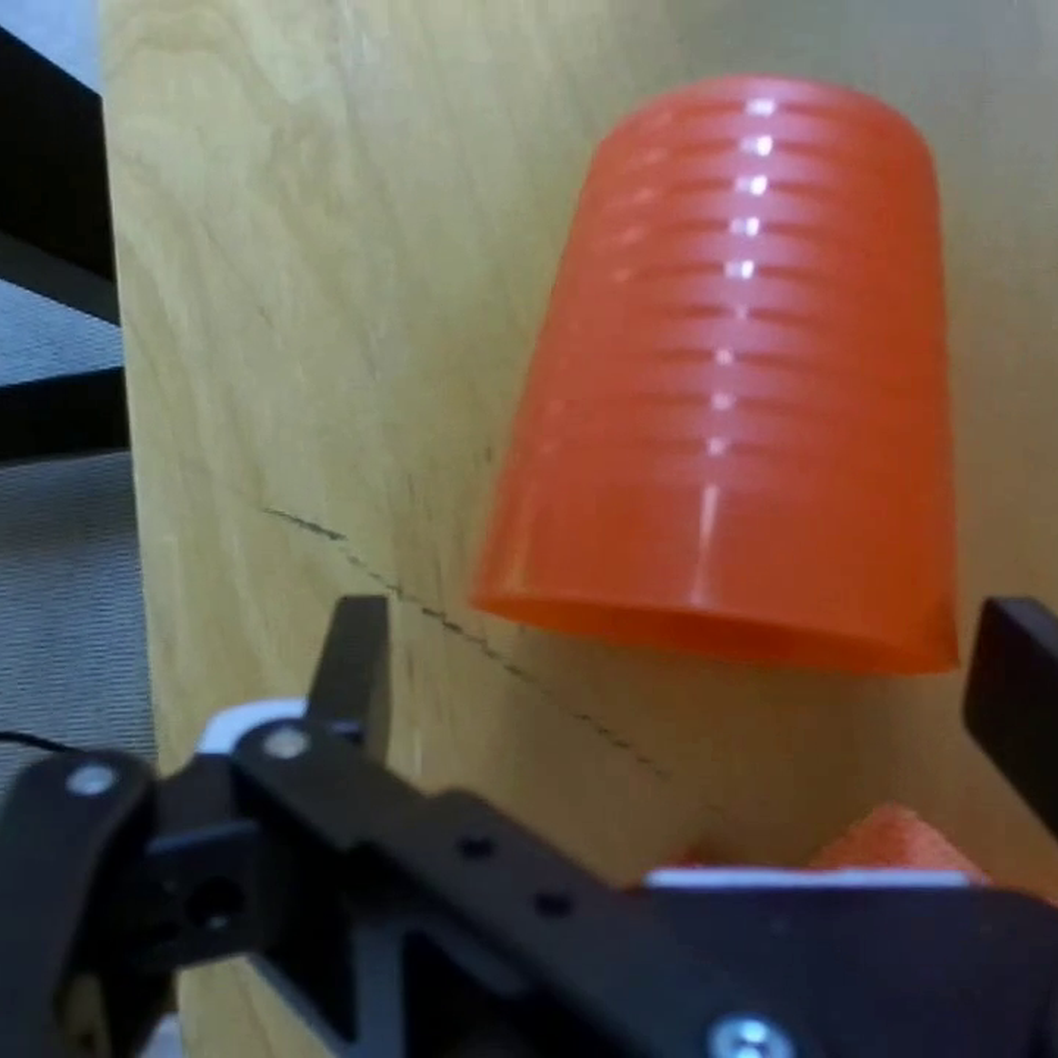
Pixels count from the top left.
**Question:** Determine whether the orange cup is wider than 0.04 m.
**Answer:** Yep

